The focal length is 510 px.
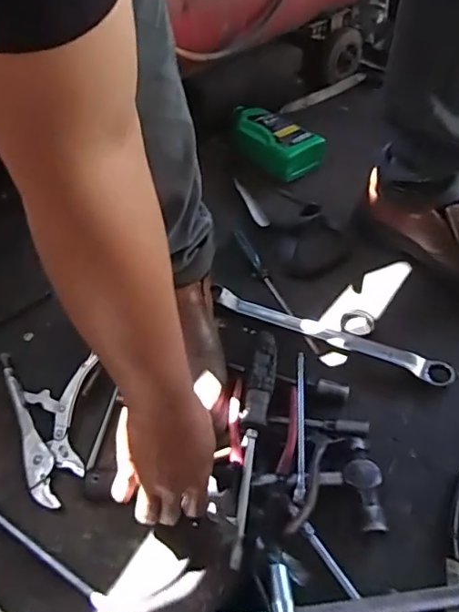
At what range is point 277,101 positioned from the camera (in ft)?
3.447

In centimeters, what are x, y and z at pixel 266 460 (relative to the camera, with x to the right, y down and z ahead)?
(4.0, 16.9, 58.1)

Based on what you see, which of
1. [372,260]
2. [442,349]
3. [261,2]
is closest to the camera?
[442,349]

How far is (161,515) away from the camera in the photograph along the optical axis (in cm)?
49.1

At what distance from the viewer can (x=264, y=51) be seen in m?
1.029

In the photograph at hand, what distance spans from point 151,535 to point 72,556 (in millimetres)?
83

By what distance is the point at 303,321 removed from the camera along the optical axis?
0.697 metres

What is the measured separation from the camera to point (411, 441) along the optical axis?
610 mm

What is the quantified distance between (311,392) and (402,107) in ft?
1.151

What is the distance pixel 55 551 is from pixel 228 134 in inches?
29.96

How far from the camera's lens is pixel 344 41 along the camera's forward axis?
1.111 metres

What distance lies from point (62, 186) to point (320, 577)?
0.460 m

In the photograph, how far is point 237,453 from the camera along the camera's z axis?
22.23 inches

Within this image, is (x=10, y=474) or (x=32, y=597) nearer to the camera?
(x=32, y=597)

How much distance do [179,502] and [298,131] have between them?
0.681 meters

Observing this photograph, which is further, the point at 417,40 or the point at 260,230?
the point at 260,230

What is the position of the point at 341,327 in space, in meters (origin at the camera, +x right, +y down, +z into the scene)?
(0.149, 0.028, 0.704)

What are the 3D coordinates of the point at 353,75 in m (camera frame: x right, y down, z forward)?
(0.281, -0.525, 1.166)

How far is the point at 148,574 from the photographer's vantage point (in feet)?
1.717

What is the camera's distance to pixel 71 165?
9.26 inches

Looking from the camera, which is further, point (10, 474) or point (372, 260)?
point (372, 260)

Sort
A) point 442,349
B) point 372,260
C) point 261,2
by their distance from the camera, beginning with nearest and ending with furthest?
point 442,349, point 372,260, point 261,2

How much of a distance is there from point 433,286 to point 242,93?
0.542 m
